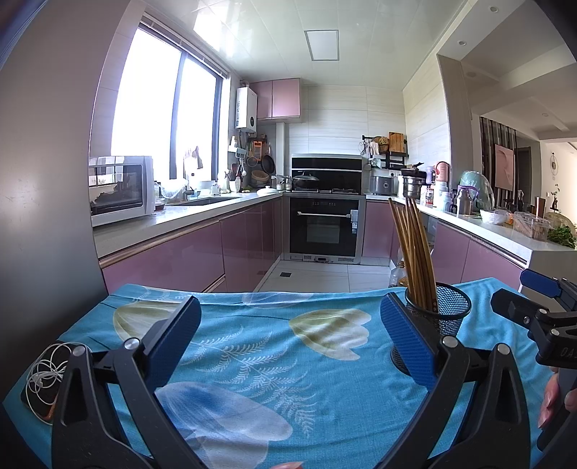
> Please tell me the depth of the spot at (349, 278) as seen from the camera. Use meters. Roughly is fine. Format: JSON
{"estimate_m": 2.1}
> how far past the spot at (398, 363) is the spot at (349, 277), depth-wise
Use meters. Roughly is fine. Format: JSON
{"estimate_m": 1.9}
> What distance is the spot at (438, 199) from the camera at (meters)? Roughly is fine. Format: JSON
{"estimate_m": 1.3}
> How far away from the viewer does the spot at (312, 316) sit (meters)? Roughly is fine. Format: JSON
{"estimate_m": 0.3}
> For this photo, is the spot at (421, 106) or the spot at (416, 351) closer to the camera? Format: JSON
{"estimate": "spot at (416, 351)"}
